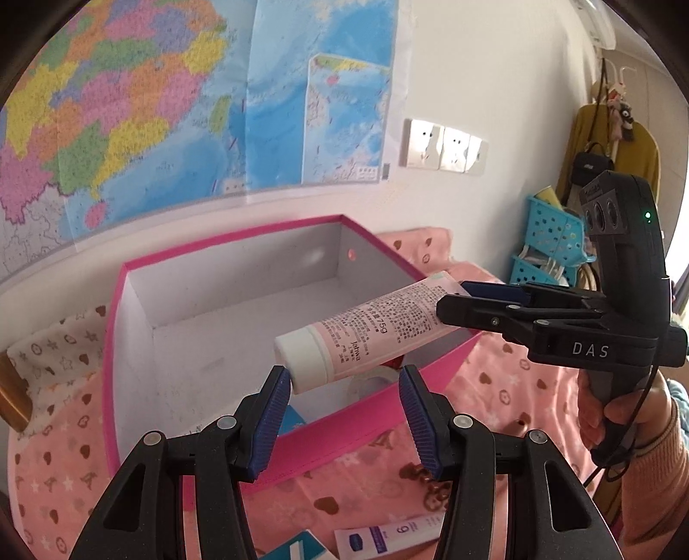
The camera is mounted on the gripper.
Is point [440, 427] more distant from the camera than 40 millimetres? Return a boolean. true
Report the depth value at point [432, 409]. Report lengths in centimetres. ~8.2 centimetres
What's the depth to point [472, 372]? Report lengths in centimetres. ~29.2 centimetres
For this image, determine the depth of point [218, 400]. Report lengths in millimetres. ~233 millimetres
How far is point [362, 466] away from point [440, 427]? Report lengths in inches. ~6.7 inches
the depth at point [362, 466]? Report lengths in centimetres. ~20.4 centimetres
